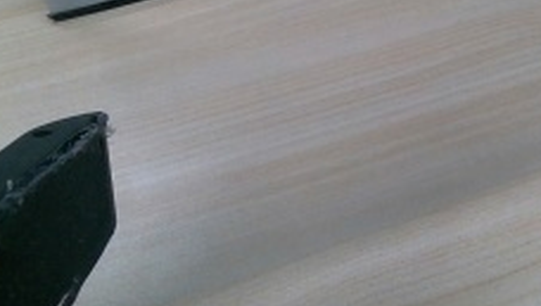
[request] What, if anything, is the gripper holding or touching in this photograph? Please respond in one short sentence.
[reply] The gripper does not appear to be holding or touching anything.
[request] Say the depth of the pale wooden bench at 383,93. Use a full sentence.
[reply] Seen from the camera, the pale wooden bench at 383,93 lies at a depth of 6.2 inches.
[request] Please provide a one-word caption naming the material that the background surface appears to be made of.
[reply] Wood
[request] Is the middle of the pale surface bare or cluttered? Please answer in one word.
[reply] Bare
